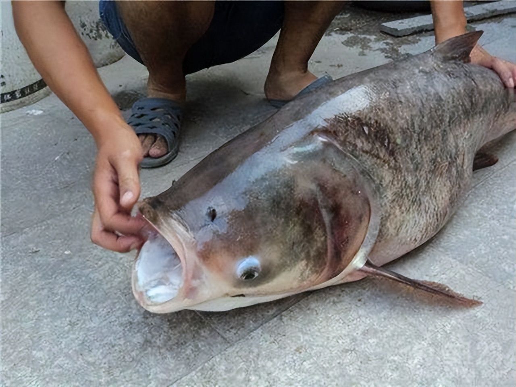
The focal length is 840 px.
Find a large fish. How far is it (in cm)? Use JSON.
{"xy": [326, 187], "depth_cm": 123.3}
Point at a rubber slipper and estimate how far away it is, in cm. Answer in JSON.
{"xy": [158, 125], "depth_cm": 180.3}
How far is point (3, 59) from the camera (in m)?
2.061
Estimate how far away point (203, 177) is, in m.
1.209
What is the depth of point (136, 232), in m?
1.195
